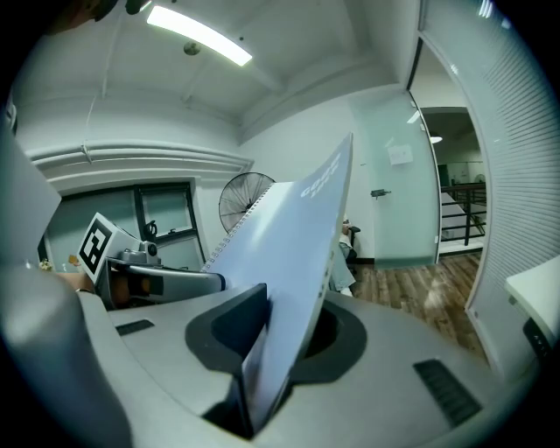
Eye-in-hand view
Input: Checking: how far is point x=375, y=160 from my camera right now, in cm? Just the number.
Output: 131.4
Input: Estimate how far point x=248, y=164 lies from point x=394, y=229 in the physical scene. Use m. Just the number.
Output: 2.629
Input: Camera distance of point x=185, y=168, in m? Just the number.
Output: 1.719
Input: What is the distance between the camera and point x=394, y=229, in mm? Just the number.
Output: 1313
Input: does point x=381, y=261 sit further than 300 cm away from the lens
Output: no
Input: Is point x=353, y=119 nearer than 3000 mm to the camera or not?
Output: yes
